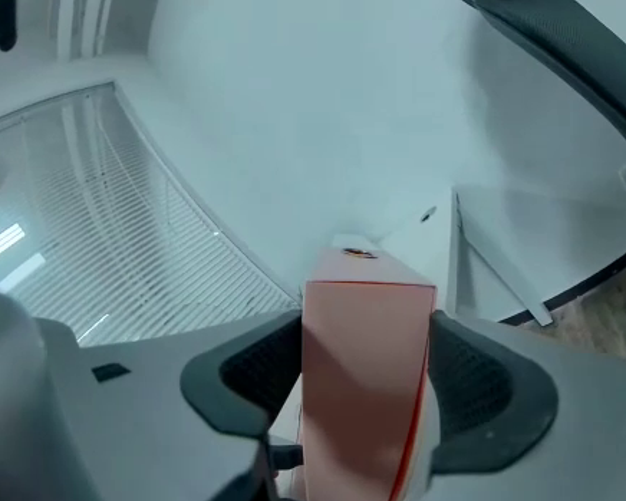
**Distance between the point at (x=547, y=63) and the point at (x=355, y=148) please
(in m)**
0.608

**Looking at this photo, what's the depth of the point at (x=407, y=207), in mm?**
687

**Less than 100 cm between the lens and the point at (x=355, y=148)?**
Yes.

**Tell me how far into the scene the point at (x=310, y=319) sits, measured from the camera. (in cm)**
8.9

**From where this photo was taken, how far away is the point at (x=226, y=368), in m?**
0.059

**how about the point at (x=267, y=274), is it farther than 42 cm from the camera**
Yes.

